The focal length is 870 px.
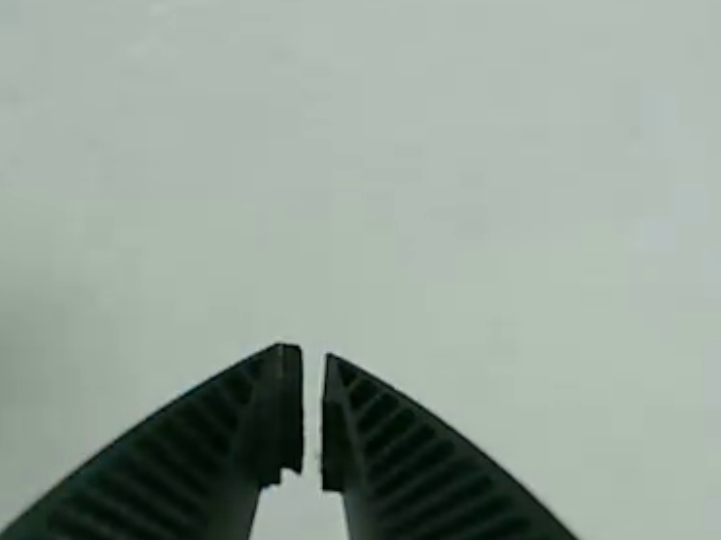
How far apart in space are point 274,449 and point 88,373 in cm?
10.7

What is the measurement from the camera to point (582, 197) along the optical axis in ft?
0.728

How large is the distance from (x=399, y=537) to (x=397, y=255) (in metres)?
0.130

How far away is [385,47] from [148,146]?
6.3cm

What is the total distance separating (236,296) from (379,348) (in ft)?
0.126

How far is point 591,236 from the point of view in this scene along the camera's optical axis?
22.3 centimetres

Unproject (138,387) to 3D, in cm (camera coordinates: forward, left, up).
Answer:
(21.7, 5.5, -2.9)

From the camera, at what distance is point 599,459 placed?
22.7 cm

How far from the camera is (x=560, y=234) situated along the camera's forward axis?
22.2 cm

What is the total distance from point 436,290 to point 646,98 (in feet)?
0.236

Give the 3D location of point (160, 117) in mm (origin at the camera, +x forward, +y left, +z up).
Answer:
(213, 49, 37)

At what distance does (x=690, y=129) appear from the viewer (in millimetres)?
223

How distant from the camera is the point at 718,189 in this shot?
224mm

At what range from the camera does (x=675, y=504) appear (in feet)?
0.750

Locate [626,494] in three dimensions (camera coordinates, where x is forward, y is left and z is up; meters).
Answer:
(0.228, -0.068, -0.058)

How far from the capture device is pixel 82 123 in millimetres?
212

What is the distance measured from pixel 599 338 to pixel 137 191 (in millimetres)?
122

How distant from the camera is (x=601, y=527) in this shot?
0.747 ft
